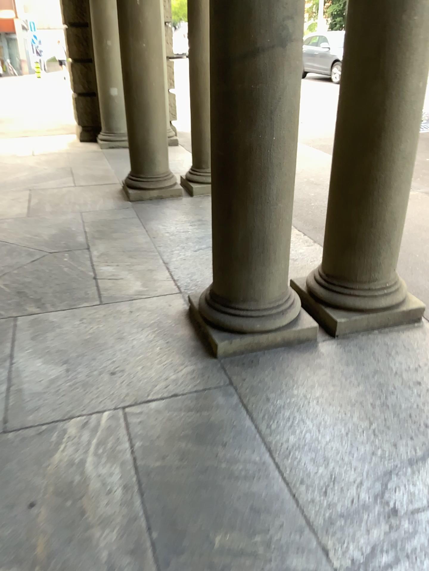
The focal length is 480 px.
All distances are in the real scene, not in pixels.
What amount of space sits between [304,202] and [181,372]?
2800mm

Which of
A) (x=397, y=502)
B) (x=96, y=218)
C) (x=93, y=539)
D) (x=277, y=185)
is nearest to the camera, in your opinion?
(x=93, y=539)

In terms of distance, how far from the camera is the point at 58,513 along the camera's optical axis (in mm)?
1627

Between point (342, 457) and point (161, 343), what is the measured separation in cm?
112

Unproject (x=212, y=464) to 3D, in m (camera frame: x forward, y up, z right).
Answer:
(1.81, -0.70, -0.01)

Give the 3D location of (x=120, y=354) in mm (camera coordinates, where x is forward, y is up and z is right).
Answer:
(2479, -391, -482)

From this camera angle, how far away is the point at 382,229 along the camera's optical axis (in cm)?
251

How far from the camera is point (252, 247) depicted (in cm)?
230

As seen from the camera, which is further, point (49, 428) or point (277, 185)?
point (277, 185)

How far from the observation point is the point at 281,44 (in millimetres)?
1932

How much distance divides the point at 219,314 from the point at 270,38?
4.24 feet

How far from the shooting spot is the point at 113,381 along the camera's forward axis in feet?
7.46

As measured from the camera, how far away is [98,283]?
3.22m

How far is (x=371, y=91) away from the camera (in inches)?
87.7

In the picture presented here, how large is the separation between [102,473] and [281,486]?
2.16 ft

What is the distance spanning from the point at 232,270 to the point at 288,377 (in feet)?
1.95

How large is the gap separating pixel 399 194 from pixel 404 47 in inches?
26.6

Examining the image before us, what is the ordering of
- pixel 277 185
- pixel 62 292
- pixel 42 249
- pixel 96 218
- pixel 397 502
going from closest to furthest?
pixel 397 502, pixel 277 185, pixel 62 292, pixel 42 249, pixel 96 218

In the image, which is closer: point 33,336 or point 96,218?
point 33,336

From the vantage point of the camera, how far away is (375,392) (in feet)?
7.25

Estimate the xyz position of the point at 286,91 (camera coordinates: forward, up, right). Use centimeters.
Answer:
(205, 80, 31)

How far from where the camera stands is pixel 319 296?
2.73m
